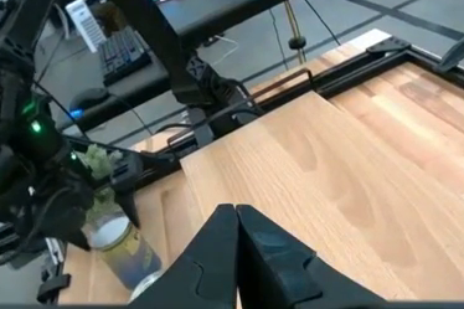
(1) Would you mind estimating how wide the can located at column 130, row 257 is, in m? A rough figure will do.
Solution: 0.06 m
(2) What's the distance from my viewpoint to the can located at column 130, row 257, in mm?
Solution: 524 mm
